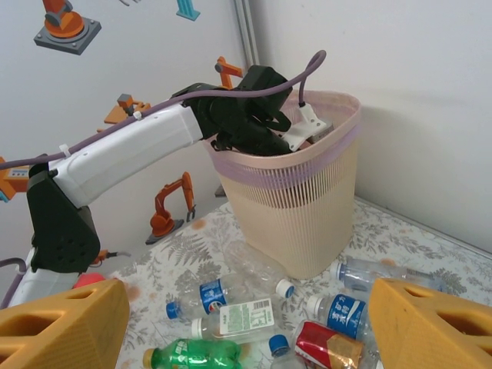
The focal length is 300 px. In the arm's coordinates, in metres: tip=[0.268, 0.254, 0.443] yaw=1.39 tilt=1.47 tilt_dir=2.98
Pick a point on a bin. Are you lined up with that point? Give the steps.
Bin: at (296, 207)
Spot straight below the gripper: below the image
Offset right in the image ≈ 0.035 m
Offset up in the image ≈ 0.336 m
Image right, in the arm's axes = (cos(yaw), sin(yaw)) = (cos(1.39), sin(1.39)) = (0.180, 0.984)
Image up, in the arm's axes = (-sin(yaw), cos(yaw)) = (-0.984, 0.180)
Move = offset right × image right + offset up × image up = 0.035 × (0.180, 0.984) + 0.336 × (-0.984, 0.180) = (-0.324, 0.095) m
New position = tip + move = (0.268, 0.254) + (-0.324, 0.095) = (-0.056, 0.349) m
Distance to move = √((-0.324)² + 0.095²) = 0.338 m
Lined up (within 0.02 m)? 0.338 ≥ 0.02, so no
